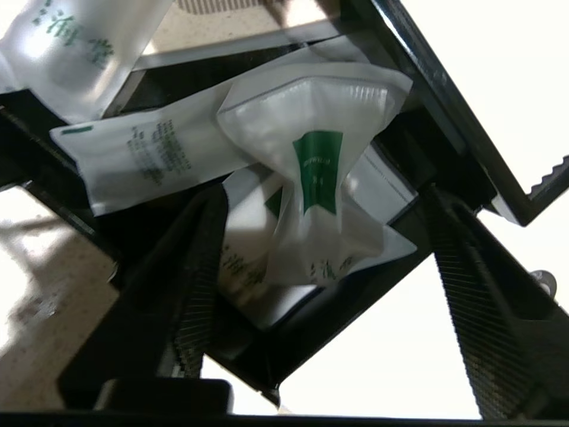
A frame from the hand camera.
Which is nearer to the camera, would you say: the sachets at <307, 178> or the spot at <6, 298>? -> sachets at <307, 178>
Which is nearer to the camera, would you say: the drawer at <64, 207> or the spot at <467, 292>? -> spot at <467, 292>
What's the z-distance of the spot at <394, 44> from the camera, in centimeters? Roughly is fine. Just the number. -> 11
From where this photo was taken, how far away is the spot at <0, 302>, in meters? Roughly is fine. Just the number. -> 0.18
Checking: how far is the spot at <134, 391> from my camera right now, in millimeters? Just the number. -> 60
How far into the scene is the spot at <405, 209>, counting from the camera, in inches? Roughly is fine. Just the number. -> 7
